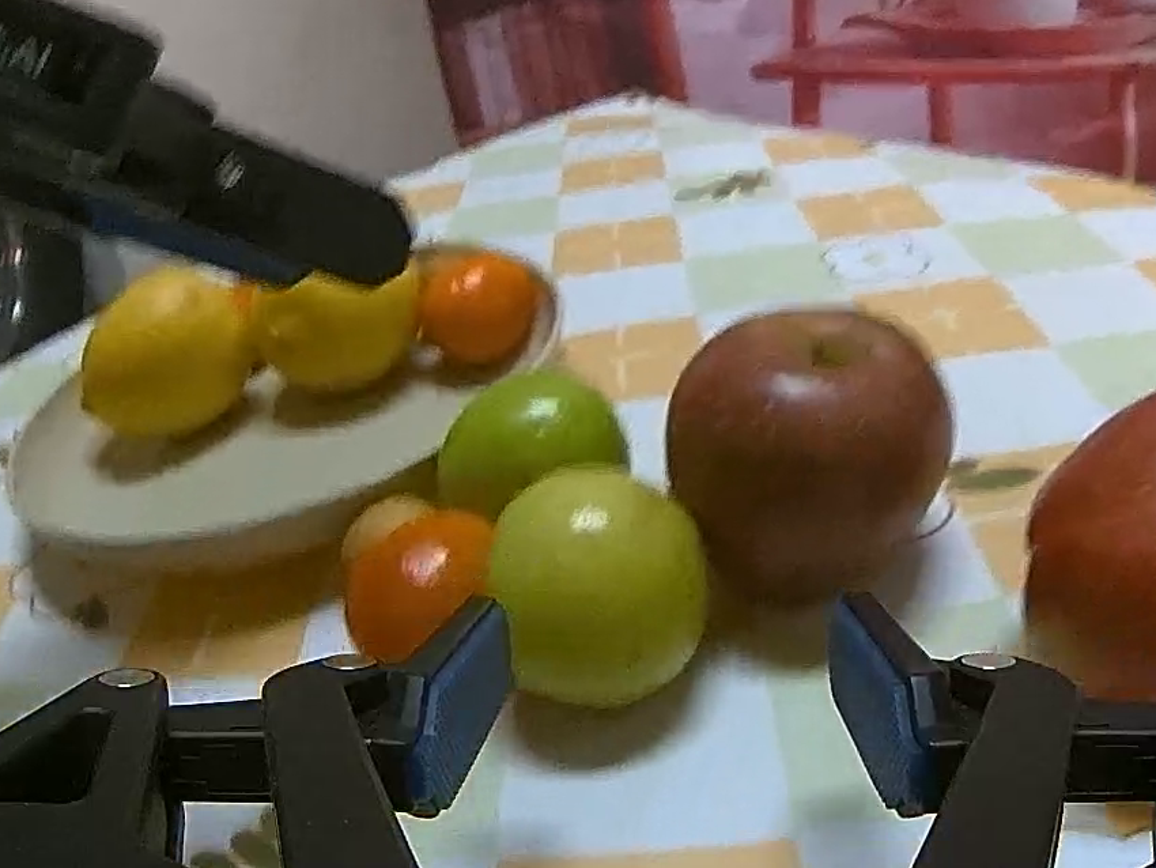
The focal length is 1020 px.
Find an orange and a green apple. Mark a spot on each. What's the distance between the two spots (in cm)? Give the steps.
Orange: at (423, 570), depth ≈ 20.4 cm
Green apple: at (596, 565), depth ≈ 18.8 cm
Difference in the image plane ≈ 3.7 cm
Depth difference = 20.4 - 18.8 = 1.6 cm
Straight-line distance = √(difference in the image plane² + depth difference²) = √(3.7² + 1.6²) = 4.0 cm
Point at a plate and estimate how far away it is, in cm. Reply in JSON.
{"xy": [287, 467], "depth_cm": 30.3}
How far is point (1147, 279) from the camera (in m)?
0.341
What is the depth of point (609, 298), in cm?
39.1
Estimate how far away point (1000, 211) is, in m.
0.416
